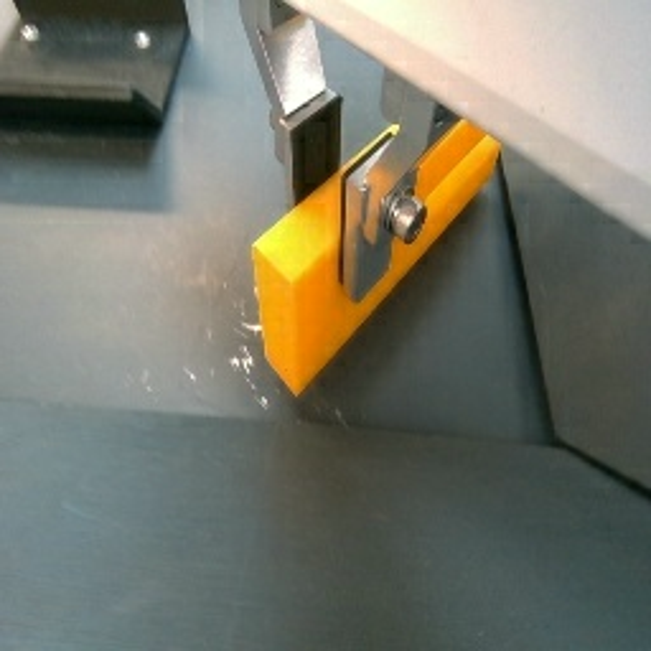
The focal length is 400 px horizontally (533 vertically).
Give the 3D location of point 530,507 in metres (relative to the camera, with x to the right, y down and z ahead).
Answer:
(0.069, 0.044, 0.127)

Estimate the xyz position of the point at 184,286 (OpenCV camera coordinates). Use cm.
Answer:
(-6.8, -1.5, 20.1)

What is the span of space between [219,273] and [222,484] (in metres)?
0.099

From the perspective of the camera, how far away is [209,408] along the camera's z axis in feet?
0.578

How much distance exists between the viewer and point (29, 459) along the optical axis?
0.132 meters

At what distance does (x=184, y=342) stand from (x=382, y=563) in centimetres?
12.4

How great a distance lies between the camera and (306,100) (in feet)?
0.470

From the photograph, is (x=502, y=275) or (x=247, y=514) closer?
(x=247, y=514)

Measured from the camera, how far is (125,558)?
10.1 cm

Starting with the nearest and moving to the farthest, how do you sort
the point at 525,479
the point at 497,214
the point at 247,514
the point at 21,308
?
the point at 247,514 → the point at 525,479 → the point at 21,308 → the point at 497,214

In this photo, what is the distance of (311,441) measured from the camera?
15.2 cm

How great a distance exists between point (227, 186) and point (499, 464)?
17.5 centimetres

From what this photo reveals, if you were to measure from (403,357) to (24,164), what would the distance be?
234 millimetres

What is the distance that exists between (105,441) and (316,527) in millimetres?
83

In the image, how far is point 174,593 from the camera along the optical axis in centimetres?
9.4

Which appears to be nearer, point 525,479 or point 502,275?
point 525,479

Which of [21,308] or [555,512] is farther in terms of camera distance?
[21,308]

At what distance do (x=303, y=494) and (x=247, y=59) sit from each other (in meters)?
0.236

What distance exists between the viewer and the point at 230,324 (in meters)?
0.193

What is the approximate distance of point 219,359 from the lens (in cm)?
18.5

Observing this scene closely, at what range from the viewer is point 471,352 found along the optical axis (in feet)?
0.620

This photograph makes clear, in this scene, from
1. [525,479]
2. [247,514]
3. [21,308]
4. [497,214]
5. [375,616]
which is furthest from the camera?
[497,214]

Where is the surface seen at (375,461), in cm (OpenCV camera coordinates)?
(2.1, 3.7, 14.3)
